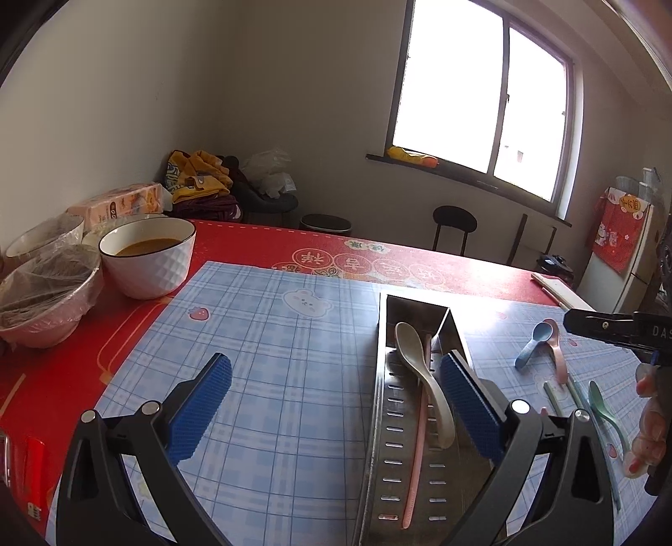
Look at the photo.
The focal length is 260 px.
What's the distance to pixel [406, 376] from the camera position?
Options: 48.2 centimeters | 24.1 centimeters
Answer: 24.1 centimeters
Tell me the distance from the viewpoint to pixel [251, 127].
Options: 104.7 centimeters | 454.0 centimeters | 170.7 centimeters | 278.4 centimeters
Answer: 104.7 centimeters
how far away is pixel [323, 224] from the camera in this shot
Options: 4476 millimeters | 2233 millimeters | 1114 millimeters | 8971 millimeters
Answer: 1114 millimeters
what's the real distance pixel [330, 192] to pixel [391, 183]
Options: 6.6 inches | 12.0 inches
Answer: 12.0 inches
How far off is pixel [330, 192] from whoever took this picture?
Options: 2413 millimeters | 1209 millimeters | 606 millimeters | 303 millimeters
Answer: 1209 millimeters
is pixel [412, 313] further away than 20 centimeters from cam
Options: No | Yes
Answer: Yes
